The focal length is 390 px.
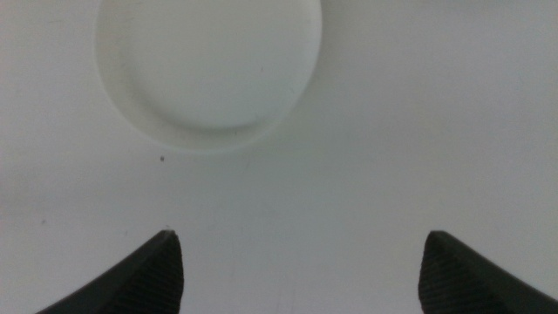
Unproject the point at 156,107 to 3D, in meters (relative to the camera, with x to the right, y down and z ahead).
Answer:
(-0.101, -0.040, 0.326)

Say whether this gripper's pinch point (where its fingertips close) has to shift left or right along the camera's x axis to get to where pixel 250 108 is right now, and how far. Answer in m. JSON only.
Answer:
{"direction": "left", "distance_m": 0.029}

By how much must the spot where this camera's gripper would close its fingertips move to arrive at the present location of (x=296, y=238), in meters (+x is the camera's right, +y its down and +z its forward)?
(0.007, 0.034, 0.195)

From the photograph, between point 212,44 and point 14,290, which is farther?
point 14,290

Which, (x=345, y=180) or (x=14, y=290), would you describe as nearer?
(x=345, y=180)

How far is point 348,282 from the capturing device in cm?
31.0

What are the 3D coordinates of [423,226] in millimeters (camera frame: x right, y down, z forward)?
(110, 53, 301)

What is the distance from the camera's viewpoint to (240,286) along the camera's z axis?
0.321 meters

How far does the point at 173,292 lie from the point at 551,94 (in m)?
0.296

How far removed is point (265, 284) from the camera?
318mm

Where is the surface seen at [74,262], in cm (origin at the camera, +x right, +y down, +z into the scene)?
(-17.6, 9.2, 34.0)

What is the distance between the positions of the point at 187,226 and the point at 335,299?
5.20 inches

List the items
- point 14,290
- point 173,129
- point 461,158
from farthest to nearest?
point 14,290 → point 173,129 → point 461,158

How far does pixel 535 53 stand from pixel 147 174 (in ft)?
1.017

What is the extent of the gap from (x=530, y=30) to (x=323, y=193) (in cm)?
19.1

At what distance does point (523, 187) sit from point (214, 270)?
0.802ft

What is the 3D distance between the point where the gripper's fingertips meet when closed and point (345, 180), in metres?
0.194

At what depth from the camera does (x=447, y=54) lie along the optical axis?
11.59 inches

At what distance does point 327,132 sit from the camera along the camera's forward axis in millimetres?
308

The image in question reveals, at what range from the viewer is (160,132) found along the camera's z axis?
322mm

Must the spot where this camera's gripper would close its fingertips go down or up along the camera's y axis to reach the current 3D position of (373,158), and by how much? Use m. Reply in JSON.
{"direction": "up", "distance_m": 0.030}

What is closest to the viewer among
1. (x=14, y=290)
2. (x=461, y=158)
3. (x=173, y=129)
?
(x=461, y=158)

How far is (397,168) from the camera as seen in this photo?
30.2 cm

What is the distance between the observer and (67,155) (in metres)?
0.334

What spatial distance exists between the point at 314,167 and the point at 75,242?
214 millimetres

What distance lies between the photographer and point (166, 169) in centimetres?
32.7

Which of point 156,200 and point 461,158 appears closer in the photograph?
point 461,158
